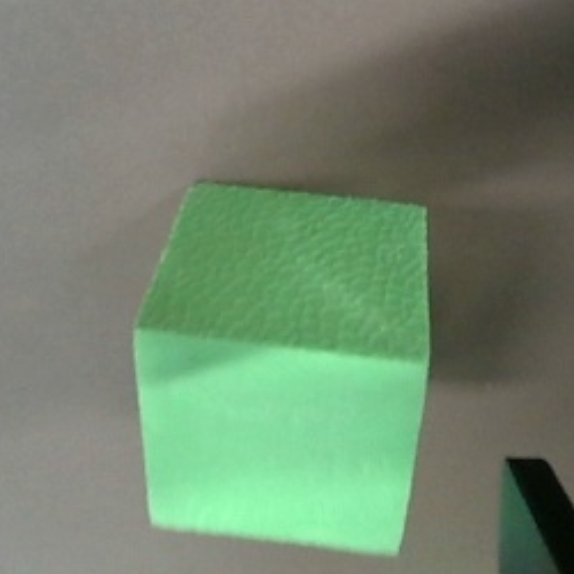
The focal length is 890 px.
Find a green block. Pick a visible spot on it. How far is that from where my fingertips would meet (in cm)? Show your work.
Where the fingertips would meet: at (240, 502), depth: about 16.4 cm
Green block: at (285, 361), depth: about 18.4 cm
Forward = object depth - fingertip depth = 18.4 - 16.4 = 2.0 cm
Right of the fingertips: about 0.8 cm
Down from the fingertips: about -2.2 cm
Total distance = sqrt(forward^2 + right^2 + down^2) = sqrt(2.0^2 + 0.8^2 + (-2.2)^2) = 3.1 cm
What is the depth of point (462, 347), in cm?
24.9
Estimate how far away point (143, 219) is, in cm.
23.9
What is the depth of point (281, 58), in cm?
21.3
